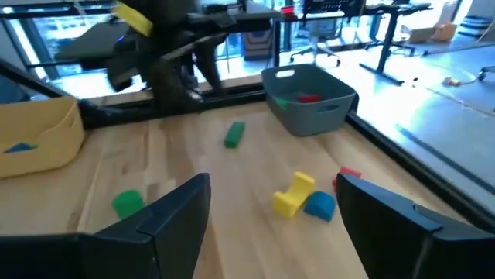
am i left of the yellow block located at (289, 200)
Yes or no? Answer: yes
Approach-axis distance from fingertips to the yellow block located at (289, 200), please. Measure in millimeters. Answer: approx. 184 millimeters
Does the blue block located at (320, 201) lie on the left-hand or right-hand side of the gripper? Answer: right
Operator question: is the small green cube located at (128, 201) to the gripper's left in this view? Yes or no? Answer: yes
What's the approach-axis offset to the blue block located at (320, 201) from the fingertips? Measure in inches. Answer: approx. 7.5 inches
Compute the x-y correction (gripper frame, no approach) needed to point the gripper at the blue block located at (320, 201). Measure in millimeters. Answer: 80 millimeters to the right and 139 millimeters down
